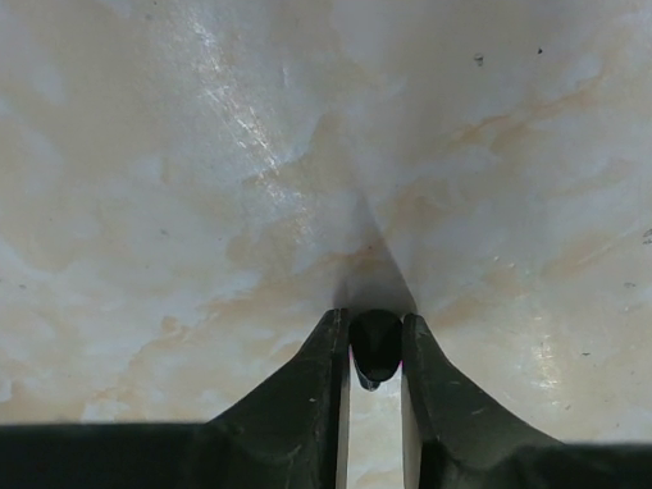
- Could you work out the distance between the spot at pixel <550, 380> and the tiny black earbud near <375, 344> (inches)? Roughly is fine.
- It comes to 2 inches.
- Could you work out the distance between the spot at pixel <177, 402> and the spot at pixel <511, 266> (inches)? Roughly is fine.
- It comes to 5 inches.
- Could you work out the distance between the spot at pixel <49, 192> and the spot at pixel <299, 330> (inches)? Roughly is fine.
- It comes to 3 inches.
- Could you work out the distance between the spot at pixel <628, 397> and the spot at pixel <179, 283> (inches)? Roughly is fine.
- It comes to 5 inches.
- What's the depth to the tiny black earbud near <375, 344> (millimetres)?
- It's about 143 millimetres away.
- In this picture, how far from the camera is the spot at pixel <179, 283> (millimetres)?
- 153 millimetres from the camera.
